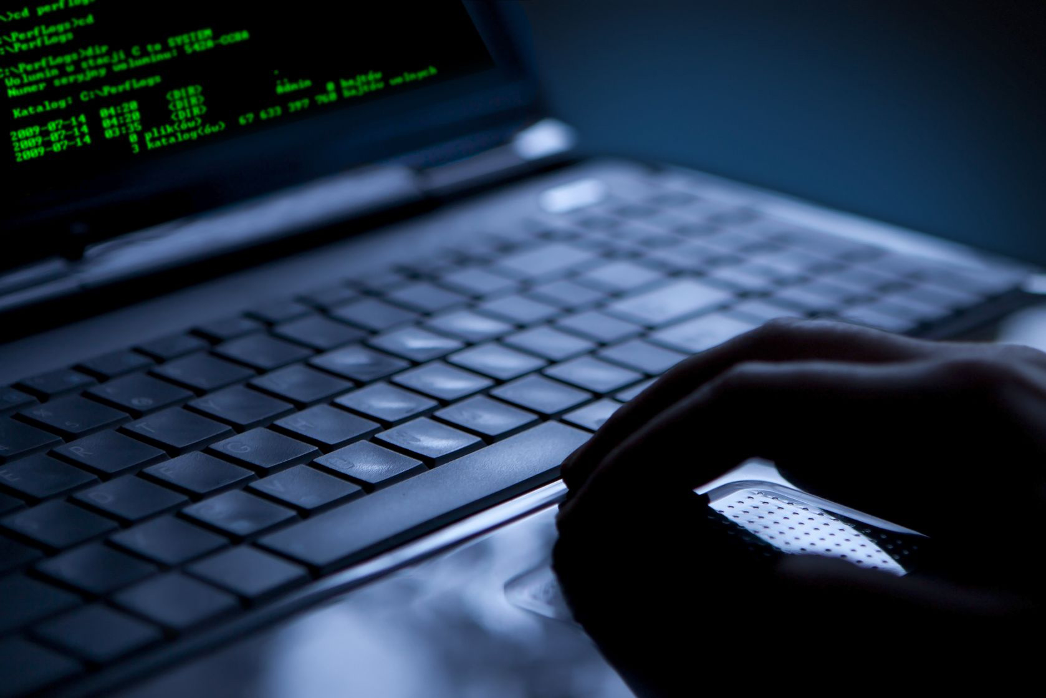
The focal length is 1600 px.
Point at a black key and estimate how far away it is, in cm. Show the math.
Position in the image: (430, 497)
Edge pixels: (282, 554), (587, 435)
Apparent span = √((587 - 282)² + (554 - 435)²) = 327 px
True span ≈ 8.0 cm
Distance from the camera = focal length × true span / apparent span = 1600 × 8.0 / 327 = 39.1 cm
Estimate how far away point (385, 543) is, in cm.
37.7
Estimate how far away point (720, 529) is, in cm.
38.6
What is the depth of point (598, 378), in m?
0.450
